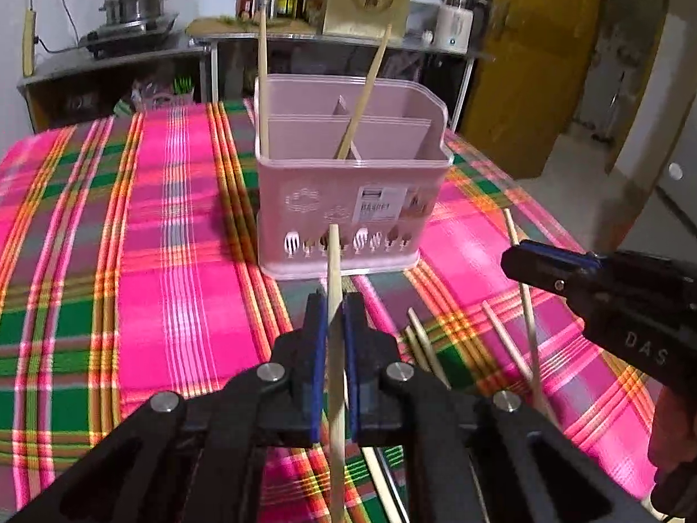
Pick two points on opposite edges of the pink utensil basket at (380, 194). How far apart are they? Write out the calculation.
Physical size: about 13.5 cm
Opposite edges: (258, 177), (444, 177)
Size in pixels = 444 - 258 = 186 px
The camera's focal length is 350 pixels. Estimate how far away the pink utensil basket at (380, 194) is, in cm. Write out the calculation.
Depth = focal length * physical size / size in pixels = 350 * 13.5 / 186 = 25.4 cm
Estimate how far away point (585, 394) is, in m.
0.21
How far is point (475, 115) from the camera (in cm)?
147.6
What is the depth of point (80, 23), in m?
1.05
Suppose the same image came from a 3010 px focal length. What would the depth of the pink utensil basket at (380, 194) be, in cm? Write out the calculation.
Depth = focal length * physical size / size in pixels = 3010 * 13.5 / 186 = 218.5 cm
